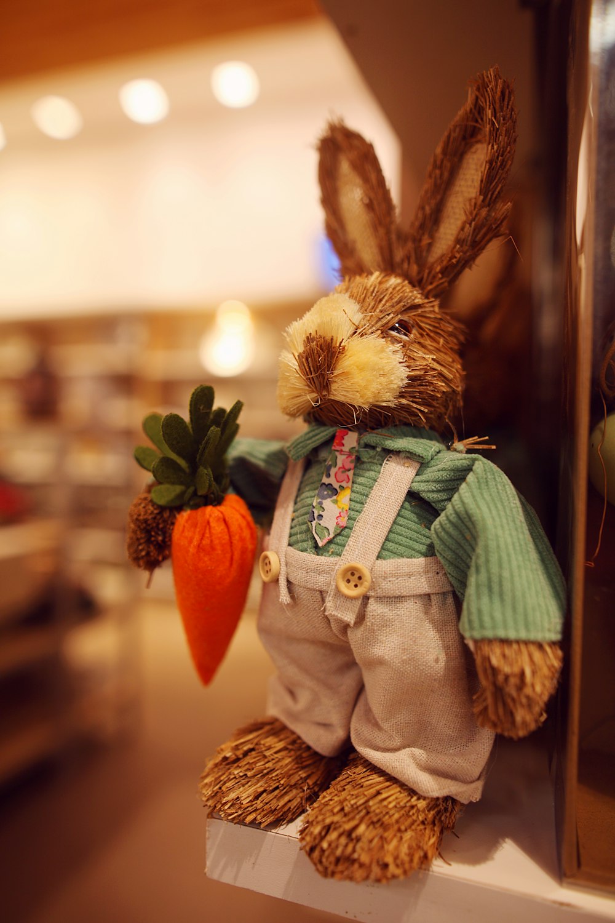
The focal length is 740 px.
Please report the distance between the lens and pixel x=518, y=610. Round it. Tell me briefly.

Approximately 10 inches.

When you look at this photo, can you tell me which of the two, the beige linen trousers or pixel x=476, y=27, is positioned farther away from the camera that took it? Tell me briefly.

Pixel x=476, y=27 is deeper.

does the felt carrot exceed 20 inches in distance from the camera

no

Quick check: how far is the beige linen trousers at x=372, y=653 from the straw rabbit figurine at x=389, y=533? Round it. Tell me briefly.

That's roughly 2 inches.

